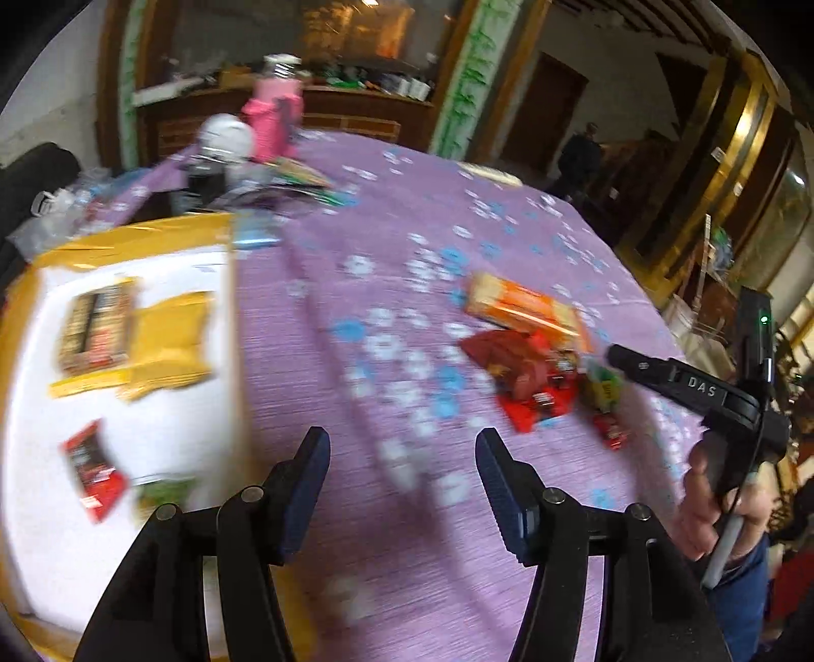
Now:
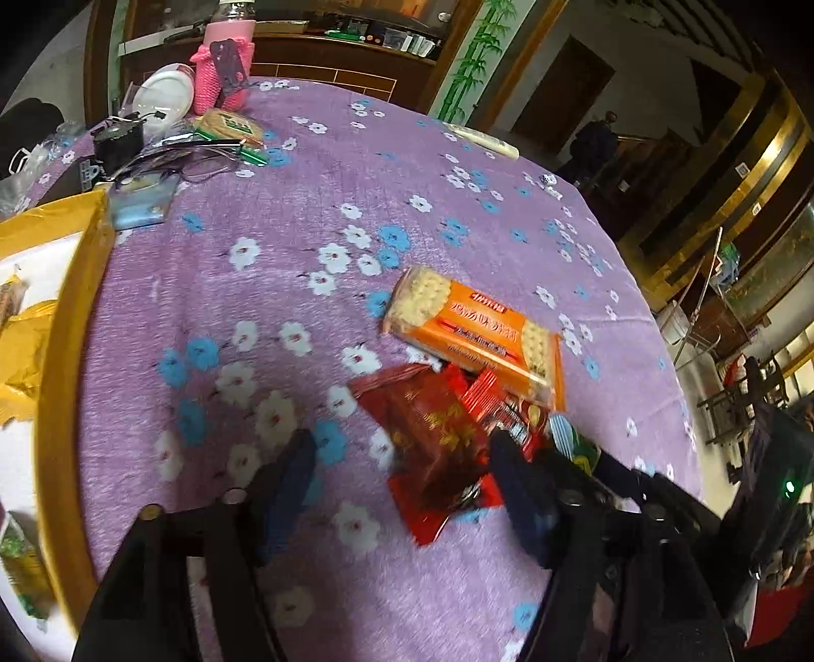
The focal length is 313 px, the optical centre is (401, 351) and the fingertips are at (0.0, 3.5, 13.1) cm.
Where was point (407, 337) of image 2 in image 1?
[483, 315]
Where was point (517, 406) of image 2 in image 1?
[560, 351]
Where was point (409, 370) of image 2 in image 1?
[492, 332]
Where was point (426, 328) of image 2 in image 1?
[496, 306]
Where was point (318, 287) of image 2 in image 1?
[417, 287]
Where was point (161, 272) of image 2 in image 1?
[294, 278]
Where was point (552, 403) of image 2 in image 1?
[582, 350]
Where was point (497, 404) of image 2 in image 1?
[549, 349]
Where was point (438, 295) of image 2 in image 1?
[496, 287]
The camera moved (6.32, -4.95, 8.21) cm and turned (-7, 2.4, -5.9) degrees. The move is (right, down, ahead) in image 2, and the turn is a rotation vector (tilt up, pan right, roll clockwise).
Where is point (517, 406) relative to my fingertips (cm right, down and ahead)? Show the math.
Match in image 1: (560, 351)
Lens distortion: small
Without the rotation = (560, 351) rotated by (7, -2.4, 5.9) degrees = (546, 329)
Shift in y = 329 − 406 = -77 px
Pixels from centre = 329 − 351 = -22 px
Depth = (focal length × move down − pixels from centre × move ahead) / shift = (313 × (-4.95) − (-22) × 8.21) / (-77) = (-1549.35 − (-180.62)) / (-77) = -1368.73 / (-77) = 17.8 cm
Right of the camera ≈ 7.0 cm
Down from the camera ≈ 3.3 cm
Offset = (right, down, depth) − fingertips = (7.0, 3.3, 17.8) − (0.0, 3.5, 13.1) = (7.0, -0.2, 4.7) cm
Is that point where the fingertips would close? no
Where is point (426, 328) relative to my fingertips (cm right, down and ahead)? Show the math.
Match in image 1: (496, 306)
Lens distortion: too large to triangulate
Depth ≈ 17.4 cm
Right of the camera = (x − centre x) × depth / focal length = (426 − 401) × 17.4 / 313 = 1.4 cm
Down from the camera = (y − centre y) × depth / focal length = (328 − 351) × 17.4 / 313 = -1.3 cm
Offset = (right, down, depth) − fingertips = (1.4, -1.3, 17.4) − (0.0, 3.5, 13.1) = (1.4, -4.8, 4.3) cm
Is that point where the fingertips would close? no
